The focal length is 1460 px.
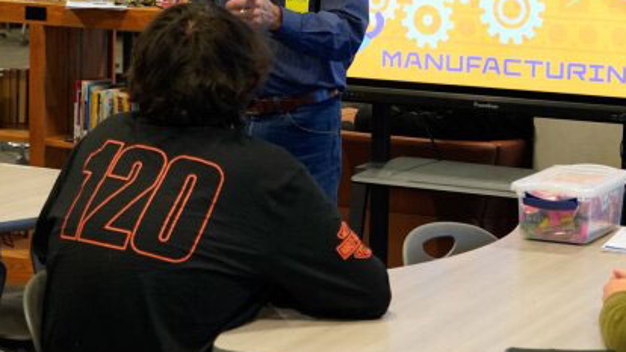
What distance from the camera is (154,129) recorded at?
8.57 ft

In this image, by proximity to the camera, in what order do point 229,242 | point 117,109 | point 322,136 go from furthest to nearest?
point 117,109 > point 322,136 > point 229,242

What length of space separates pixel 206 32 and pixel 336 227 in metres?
0.42

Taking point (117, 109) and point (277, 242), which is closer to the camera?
point (277, 242)

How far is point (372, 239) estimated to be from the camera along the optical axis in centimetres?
487

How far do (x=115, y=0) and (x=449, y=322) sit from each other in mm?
3228

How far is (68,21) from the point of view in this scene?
5.51 meters

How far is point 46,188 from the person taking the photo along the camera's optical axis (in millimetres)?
3884

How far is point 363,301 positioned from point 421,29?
2.29 metres

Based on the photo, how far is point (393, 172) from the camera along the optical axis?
15.6ft

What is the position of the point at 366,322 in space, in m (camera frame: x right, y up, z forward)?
(0.10, -0.27, 2.65)

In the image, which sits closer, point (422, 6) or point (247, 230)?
point (247, 230)

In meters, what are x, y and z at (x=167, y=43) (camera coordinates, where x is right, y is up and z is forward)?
(-0.26, 0.23, 2.58)

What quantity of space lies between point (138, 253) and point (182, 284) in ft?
0.30

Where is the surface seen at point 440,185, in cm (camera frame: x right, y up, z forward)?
(40, -3, 456)

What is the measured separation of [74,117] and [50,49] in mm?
279

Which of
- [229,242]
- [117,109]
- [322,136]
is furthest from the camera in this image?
[117,109]

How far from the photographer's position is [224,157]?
2.52 metres

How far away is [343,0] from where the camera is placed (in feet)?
13.2

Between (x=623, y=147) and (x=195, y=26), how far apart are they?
2.31m

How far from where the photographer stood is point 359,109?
5.73 metres

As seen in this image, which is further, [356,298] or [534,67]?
[534,67]

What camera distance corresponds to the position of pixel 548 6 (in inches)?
179
